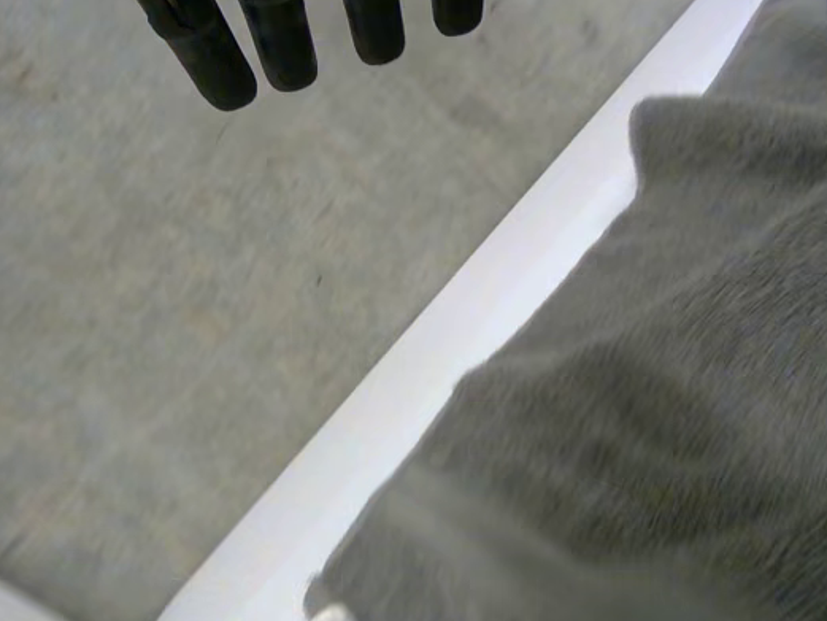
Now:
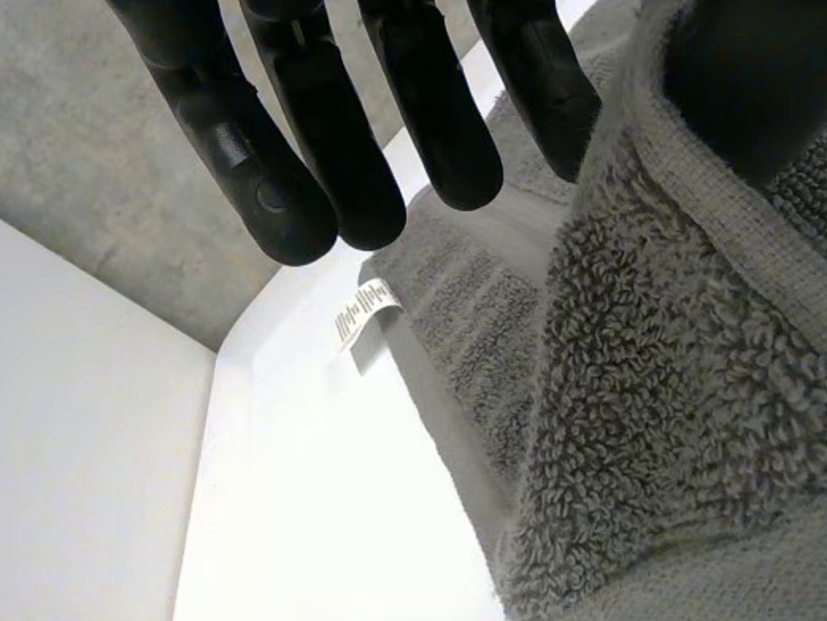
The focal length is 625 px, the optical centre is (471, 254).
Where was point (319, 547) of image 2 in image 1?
out of view
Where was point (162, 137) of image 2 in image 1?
[98, 405]
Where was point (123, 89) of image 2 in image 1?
[61, 356]
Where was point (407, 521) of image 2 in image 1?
out of view
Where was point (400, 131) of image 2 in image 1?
[358, 386]
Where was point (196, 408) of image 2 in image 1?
out of view
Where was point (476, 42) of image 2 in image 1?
[436, 295]
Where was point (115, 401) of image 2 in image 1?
out of view
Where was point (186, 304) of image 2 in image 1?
[100, 598]
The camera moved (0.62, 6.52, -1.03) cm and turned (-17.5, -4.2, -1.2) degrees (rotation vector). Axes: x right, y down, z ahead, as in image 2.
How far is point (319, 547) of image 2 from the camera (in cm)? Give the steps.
Same point in image 1: out of view, so can't triangulate
Estimated depth ≈ 29.5 cm
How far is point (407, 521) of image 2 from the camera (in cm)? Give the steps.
Same point in image 1: out of view, so can't triangulate
Estimated depth ≈ 25.9 cm
